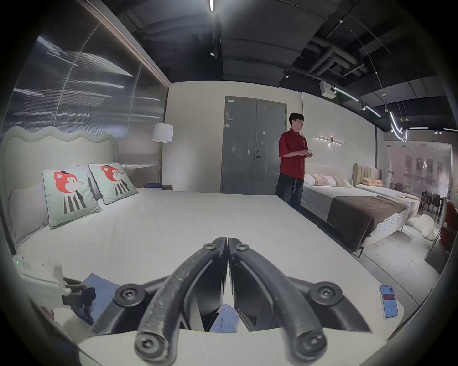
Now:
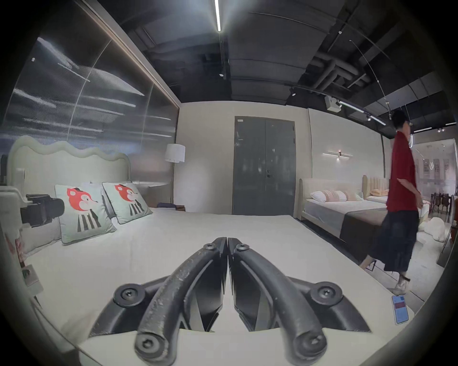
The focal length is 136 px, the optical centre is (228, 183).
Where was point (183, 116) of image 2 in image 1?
[172, 96]
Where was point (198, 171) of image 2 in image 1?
[186, 152]
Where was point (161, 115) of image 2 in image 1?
[149, 96]
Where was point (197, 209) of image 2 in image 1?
[185, 188]
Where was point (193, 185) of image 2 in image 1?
[182, 166]
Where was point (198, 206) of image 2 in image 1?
[186, 186]
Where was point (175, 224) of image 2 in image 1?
[160, 202]
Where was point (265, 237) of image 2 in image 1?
[249, 215]
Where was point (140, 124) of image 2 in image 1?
[127, 105]
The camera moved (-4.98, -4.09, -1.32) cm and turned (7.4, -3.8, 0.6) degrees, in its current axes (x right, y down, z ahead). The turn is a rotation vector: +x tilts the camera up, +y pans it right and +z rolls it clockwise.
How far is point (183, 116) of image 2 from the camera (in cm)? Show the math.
In image 1: (172, 96)
Lens distortion: too large to triangulate
Depth by eye ≈ 295.1 cm
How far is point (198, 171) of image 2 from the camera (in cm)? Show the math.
In image 1: (186, 152)
Lens distortion: small
With the camera's turn undone = (186, 152) rotated by (-7.4, 3.8, -0.6) degrees = (196, 171)
Parallax in x = 196 − 198 = -2 px, too small to triangulate
Depth by eye ≈ 295.3 cm
